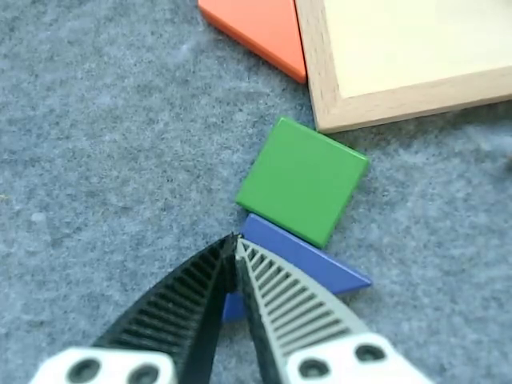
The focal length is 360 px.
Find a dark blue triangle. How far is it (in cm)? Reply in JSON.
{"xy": [338, 278], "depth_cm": 12.1}
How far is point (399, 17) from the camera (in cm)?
13.2
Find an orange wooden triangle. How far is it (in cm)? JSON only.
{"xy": [262, 24], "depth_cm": 13.1}
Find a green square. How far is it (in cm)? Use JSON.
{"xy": [301, 182], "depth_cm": 12.5}
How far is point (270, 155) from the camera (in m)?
0.127
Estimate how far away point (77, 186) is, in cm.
14.6
